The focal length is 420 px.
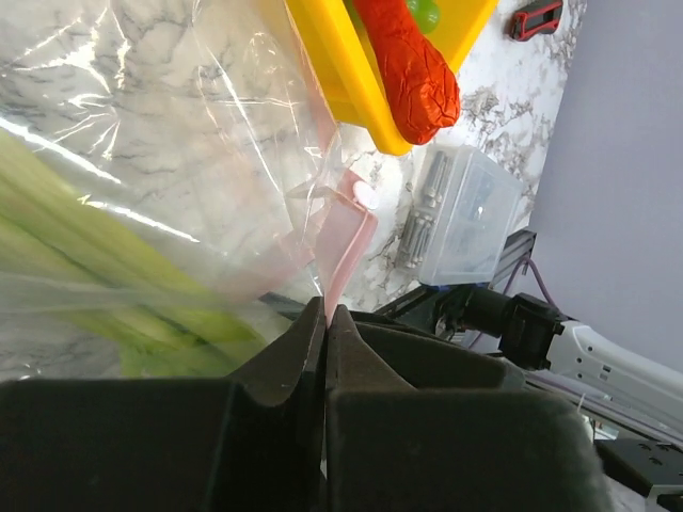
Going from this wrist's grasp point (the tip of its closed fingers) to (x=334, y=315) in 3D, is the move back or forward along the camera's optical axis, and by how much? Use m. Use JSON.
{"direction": "back", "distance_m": 0.022}

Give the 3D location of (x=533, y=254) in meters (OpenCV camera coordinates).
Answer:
(0.382, -0.014, 0.843)

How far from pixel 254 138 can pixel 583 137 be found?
0.694m

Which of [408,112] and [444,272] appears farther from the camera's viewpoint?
[444,272]

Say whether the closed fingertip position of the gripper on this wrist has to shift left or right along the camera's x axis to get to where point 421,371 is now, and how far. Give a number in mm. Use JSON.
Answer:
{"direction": "right", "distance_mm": 36}

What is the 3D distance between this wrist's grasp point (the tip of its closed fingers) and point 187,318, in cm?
9.4

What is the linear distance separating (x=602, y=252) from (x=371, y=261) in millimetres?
586

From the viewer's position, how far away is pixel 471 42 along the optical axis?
10.70 inches

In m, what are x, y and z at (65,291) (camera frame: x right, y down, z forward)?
(-0.121, 0.013, 0.179)

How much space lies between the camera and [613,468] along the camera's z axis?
0.710 feet

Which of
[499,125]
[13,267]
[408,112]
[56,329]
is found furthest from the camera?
[499,125]

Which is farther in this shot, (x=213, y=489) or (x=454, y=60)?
(x=454, y=60)

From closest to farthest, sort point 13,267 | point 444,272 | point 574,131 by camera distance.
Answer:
point 13,267 < point 444,272 < point 574,131

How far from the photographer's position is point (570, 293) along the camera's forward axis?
2.675ft

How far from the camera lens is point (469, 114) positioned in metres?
0.448

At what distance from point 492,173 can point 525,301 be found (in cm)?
20.2

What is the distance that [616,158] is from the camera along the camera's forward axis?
70.8cm

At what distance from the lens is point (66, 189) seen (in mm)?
168

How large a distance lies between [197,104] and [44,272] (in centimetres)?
10.3

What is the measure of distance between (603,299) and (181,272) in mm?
811

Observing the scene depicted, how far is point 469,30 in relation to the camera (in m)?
0.268

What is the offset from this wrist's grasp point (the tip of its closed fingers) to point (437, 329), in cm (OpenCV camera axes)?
(13.0, 7.2, 41.0)

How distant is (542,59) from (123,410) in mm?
685

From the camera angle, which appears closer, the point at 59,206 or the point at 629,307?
the point at 59,206

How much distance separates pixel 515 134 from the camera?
0.584 m

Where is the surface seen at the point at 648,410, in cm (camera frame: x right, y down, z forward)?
(31.5, 15.4, 42.8)

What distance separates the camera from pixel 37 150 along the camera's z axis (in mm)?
159
